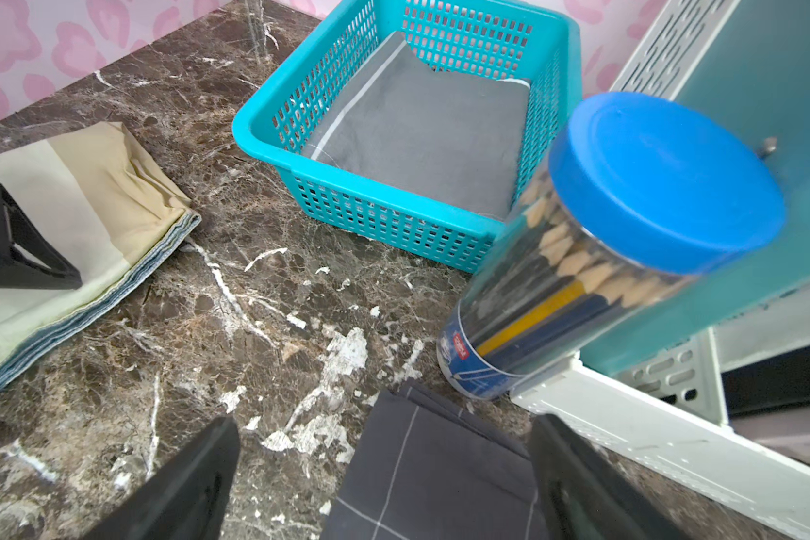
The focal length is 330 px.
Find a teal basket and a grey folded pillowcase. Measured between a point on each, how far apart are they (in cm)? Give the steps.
Teal basket: at (372, 215), depth ≈ 27.3 cm
Grey folded pillowcase: at (427, 134), depth ≈ 37.1 cm
Offset across the image ≈ 11.3 cm
Depth offset = 37.1 - 27.3 = 9.8 cm
Straight-line distance = sqrt(offset across the image^2 + depth offset^2) = sqrt(11.3^2 + 9.8^2) = 15.0 cm
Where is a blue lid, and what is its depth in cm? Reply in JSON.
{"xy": [664, 179], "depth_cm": 10.1}
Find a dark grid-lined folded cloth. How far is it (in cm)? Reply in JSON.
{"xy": [422, 477], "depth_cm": 21.5}
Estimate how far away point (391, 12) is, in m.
0.439
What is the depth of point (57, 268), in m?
0.227
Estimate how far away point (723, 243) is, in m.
0.090
